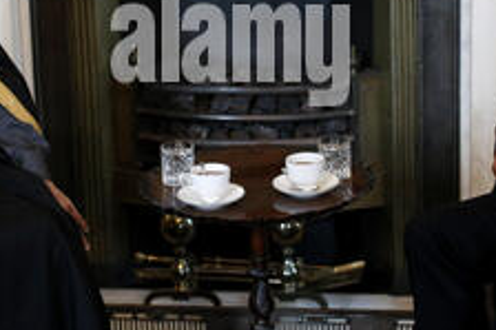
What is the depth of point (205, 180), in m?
2.59
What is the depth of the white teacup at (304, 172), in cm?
262.9
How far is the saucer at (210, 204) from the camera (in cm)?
260.4
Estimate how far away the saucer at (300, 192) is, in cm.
266.4
